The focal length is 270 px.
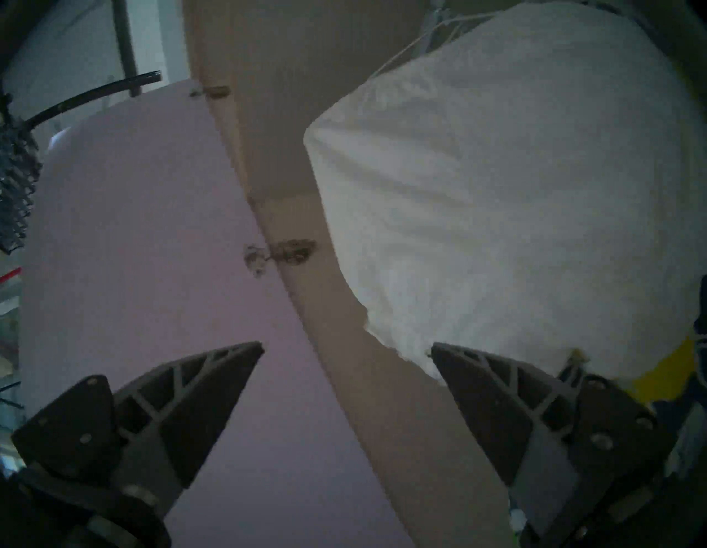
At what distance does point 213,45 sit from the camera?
607 mm

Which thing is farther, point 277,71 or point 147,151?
point 147,151

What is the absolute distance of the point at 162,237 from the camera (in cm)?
42.7

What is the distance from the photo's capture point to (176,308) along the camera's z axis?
1.240 feet

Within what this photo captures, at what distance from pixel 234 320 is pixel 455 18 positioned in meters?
0.531

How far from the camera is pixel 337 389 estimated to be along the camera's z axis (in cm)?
36.5

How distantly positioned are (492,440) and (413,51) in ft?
1.485

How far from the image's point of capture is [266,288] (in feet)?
1.369

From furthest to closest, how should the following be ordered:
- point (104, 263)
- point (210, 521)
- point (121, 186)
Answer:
point (121, 186)
point (104, 263)
point (210, 521)

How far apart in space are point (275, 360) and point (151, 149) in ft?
1.725

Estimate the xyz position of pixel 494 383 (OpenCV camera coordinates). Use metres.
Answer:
(0.043, 0.033, 0.074)

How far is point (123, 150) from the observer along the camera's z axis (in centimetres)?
50.3

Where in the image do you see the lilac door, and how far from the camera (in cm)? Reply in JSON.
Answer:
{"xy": [135, 248], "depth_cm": 40.9}

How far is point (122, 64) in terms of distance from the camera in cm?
125.5

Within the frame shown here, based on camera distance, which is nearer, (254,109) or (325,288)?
(254,109)

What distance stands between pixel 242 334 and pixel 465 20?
1.803ft

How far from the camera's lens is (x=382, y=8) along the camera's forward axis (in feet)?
0.919

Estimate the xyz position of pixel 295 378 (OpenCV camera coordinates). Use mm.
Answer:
(-74, 149, 363)
